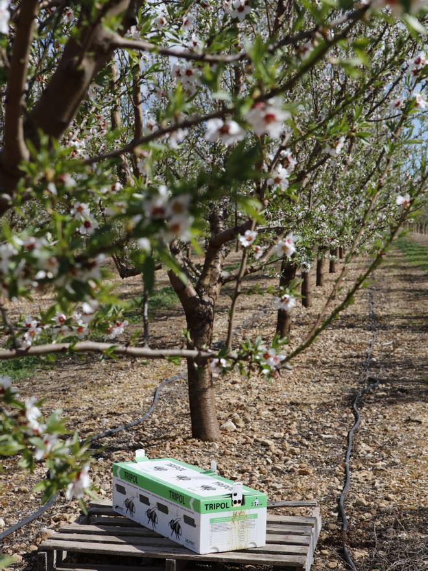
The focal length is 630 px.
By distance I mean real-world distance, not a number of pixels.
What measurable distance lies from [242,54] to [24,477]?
15.8ft

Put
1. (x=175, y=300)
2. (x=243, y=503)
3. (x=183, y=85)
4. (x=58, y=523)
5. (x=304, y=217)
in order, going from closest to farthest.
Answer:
(x=183, y=85) < (x=243, y=503) < (x=58, y=523) < (x=304, y=217) < (x=175, y=300)

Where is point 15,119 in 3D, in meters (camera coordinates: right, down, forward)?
(-0.55, -0.46, 1.74)

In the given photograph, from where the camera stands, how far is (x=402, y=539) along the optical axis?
431 centimetres

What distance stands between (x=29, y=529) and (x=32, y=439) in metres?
3.13

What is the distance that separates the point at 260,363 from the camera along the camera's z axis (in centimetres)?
231

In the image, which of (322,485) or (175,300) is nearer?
(322,485)

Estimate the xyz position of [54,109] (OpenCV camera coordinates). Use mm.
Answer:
(-483, -532, 1918)

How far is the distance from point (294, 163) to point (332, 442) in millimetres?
4295

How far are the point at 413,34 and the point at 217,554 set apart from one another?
2.86 metres

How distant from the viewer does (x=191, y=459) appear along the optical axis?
580 cm

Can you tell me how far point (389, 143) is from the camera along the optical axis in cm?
267

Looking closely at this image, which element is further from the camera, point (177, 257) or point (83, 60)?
point (177, 257)

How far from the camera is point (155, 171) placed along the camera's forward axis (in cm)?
595

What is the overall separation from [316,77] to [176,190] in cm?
616

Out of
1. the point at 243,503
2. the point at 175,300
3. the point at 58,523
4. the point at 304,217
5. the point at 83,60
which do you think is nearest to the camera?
the point at 83,60

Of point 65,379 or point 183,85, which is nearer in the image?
point 183,85

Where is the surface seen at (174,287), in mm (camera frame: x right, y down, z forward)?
(-363, 21, 5871)

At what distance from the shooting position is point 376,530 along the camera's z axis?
4480 mm

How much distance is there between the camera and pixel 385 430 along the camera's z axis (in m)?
6.64

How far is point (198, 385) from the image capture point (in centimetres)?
604

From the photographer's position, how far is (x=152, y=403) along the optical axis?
7664mm

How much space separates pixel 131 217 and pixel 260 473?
452 centimetres
